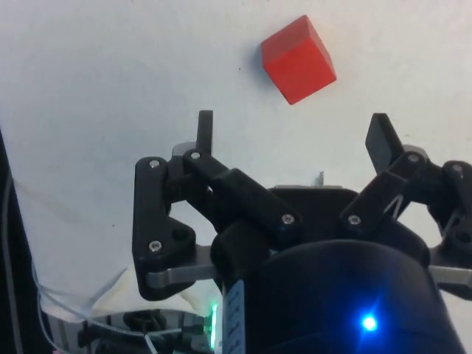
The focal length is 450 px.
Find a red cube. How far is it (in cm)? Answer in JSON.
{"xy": [297, 63], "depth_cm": 39.5}
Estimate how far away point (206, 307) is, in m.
0.70
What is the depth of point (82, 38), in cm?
44.3
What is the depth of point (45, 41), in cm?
44.7
